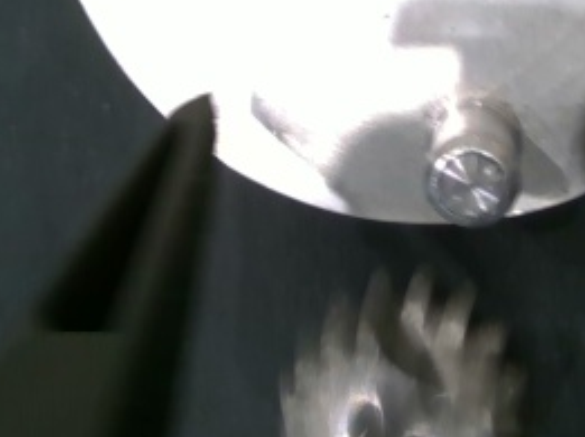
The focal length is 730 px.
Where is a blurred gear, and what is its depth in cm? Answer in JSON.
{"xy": [411, 411], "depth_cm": 13.2}
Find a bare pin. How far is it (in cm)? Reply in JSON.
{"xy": [471, 166], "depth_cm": 11.1}
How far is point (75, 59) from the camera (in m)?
0.14
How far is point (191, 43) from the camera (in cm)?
12.9
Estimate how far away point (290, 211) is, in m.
0.14
